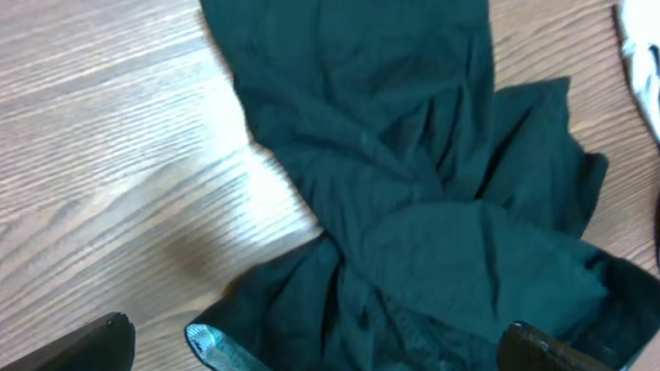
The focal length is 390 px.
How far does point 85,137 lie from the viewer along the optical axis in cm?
31.5

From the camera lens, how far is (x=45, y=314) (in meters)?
0.306

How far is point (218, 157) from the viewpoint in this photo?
13.46 inches

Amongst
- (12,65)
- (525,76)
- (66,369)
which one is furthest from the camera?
(525,76)

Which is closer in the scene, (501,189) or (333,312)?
(333,312)

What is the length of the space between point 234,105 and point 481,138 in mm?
230

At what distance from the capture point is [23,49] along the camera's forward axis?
0.996 feet

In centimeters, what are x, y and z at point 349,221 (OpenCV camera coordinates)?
(1.6, 3.2, 33.5)

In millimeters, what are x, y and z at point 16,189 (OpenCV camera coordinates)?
(-253, 3, 302)

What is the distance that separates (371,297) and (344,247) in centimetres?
5.2

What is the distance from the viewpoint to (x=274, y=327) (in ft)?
1.024

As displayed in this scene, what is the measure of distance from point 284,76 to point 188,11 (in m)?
0.101

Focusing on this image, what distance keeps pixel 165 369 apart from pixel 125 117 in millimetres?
222

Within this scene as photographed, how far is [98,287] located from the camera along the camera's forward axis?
12.45 inches

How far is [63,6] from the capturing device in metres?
0.311

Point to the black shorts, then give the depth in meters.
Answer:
(413,221), 0.346 meters

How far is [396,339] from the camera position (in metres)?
0.339

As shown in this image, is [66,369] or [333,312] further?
[333,312]
